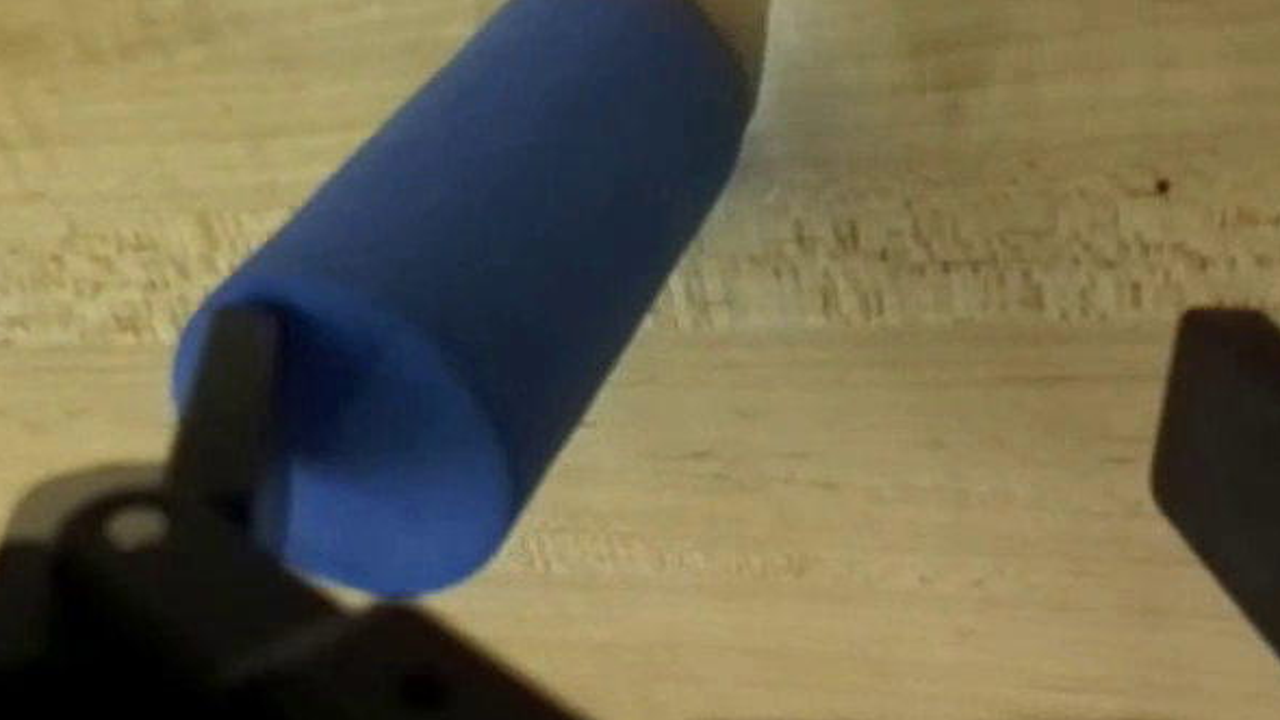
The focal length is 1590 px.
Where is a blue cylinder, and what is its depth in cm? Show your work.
Pixel: (530, 209)
Opposite edges: (358, 150), (597, 390)
Span in the image = sqrt((597 - 358)**2 + (390 - 150)**2) = 339 px
Actual span ~ 3.5 cm
Distance = focal length * actual span / span in the image = 1590 * 3.5 / 339 = 16.4 cm
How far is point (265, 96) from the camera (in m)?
0.230
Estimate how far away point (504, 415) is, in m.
0.147
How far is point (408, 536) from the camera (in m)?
0.153
